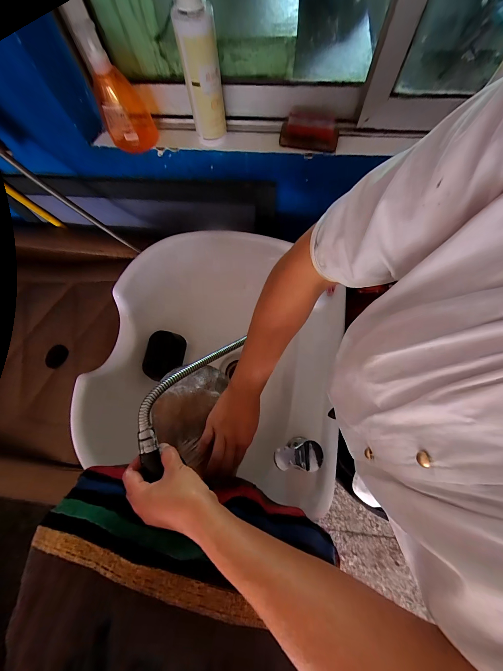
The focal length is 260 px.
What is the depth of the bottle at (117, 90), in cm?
48.1
